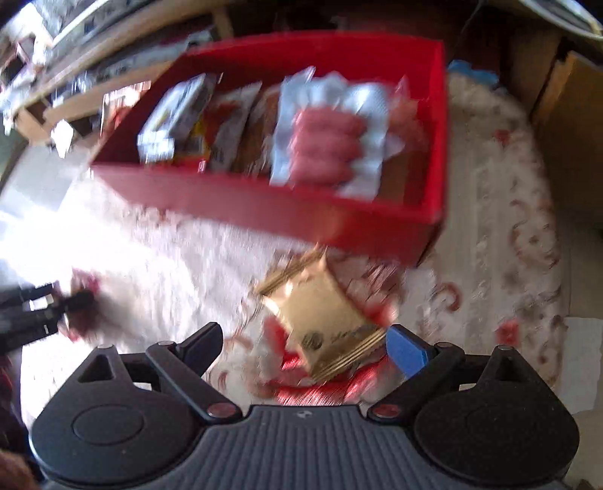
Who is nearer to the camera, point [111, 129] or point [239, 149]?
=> point [239, 149]
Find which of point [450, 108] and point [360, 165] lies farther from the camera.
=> point [450, 108]
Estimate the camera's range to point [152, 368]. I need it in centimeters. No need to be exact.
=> 8
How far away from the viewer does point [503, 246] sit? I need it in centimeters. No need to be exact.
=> 16
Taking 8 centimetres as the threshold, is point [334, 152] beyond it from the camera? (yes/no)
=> Yes
